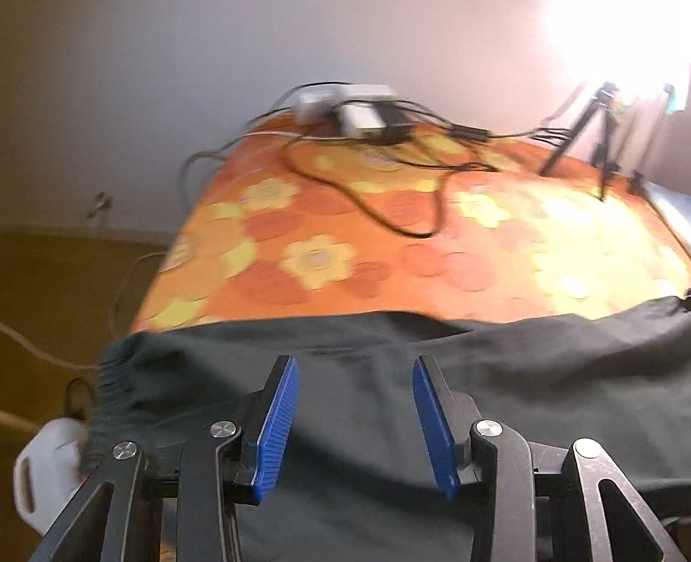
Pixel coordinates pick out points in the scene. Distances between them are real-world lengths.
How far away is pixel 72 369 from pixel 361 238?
62.3 centimetres

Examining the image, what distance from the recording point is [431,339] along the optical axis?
0.759 ft

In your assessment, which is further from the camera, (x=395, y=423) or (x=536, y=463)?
(x=395, y=423)

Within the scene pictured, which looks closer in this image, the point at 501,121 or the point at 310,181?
the point at 310,181

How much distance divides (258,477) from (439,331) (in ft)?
0.620

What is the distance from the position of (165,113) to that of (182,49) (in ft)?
0.431

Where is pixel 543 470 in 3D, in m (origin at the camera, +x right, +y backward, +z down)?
(0.046, -0.061, 0.045)

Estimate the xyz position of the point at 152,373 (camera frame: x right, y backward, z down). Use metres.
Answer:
(-0.118, -0.179, 0.056)

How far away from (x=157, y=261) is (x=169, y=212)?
0.387 ft

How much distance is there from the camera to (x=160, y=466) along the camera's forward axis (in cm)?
6.5

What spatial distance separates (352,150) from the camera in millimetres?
429

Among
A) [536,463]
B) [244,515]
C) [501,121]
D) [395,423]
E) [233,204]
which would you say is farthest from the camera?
[501,121]

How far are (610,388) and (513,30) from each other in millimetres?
509

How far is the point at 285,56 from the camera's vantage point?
44.6cm

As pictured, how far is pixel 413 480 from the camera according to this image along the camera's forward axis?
0.513 feet

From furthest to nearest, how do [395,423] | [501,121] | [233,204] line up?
1. [501,121]
2. [233,204]
3. [395,423]

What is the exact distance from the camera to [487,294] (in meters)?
0.271

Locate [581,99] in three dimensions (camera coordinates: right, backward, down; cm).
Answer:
(42.4, -44.1, -32.7)

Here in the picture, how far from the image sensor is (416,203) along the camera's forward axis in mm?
353

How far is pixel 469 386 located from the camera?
20.5 cm

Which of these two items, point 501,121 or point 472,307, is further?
point 501,121

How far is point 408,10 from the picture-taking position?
0.379 meters

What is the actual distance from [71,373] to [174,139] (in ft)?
1.647
